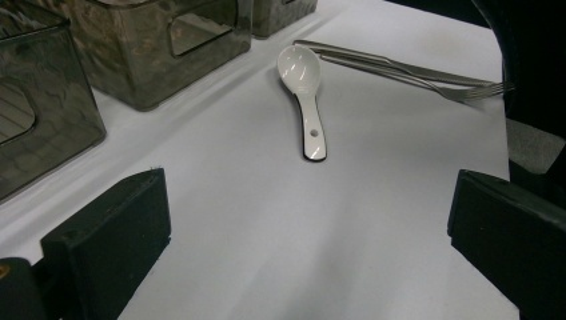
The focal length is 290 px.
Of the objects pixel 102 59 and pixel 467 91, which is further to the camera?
pixel 467 91

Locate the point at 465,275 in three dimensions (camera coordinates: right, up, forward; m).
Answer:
(0.101, -0.064, 0.160)

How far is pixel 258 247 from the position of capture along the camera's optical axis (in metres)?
0.157

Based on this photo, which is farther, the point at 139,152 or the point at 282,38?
the point at 282,38

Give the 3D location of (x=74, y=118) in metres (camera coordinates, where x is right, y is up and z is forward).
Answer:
(-0.127, 0.026, 0.174)

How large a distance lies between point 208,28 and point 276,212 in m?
0.229

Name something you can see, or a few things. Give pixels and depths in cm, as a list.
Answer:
- white spoon (303, 100): 24.6 cm
- metal fork (455, 92): 29.6 cm

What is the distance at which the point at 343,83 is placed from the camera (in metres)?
0.290

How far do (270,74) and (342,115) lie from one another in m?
0.086

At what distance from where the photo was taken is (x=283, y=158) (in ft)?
0.680

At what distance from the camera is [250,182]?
0.188 meters

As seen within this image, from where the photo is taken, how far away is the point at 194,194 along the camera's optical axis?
0.579ft

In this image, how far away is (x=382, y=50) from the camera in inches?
14.03

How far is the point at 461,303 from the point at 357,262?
0.056 metres

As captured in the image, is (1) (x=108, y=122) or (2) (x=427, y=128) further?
(2) (x=427, y=128)

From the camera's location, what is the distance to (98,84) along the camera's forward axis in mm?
229

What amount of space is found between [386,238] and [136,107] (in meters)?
0.200

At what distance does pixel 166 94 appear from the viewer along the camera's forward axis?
230mm
